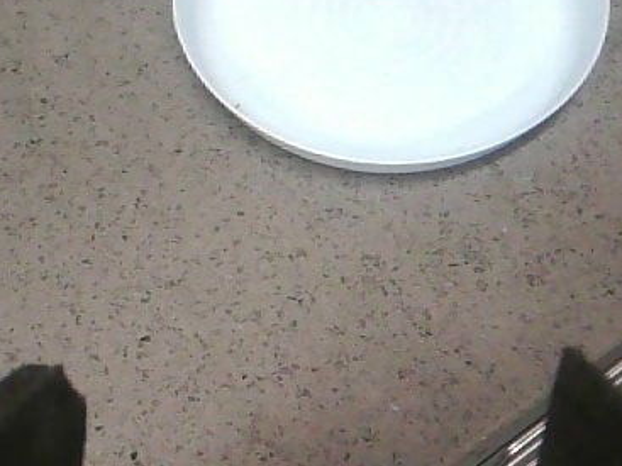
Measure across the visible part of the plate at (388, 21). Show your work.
Actual span ≈ 18.0 cm
Edges: (175, 20), (607, 20)
Apparent span = 607 - 175 = 432 px
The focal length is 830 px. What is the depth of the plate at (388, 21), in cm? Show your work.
Depth = focal length · actual span / apparent span = 830 · 18.0 / 432 = 34.6 cm
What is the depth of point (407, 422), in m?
0.284
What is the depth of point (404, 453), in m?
0.280
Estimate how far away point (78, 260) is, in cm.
31.5
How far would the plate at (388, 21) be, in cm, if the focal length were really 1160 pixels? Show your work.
Depth = focal length · actual span / apparent span = 1160 · 18.0 / 432 = 48.3 cm
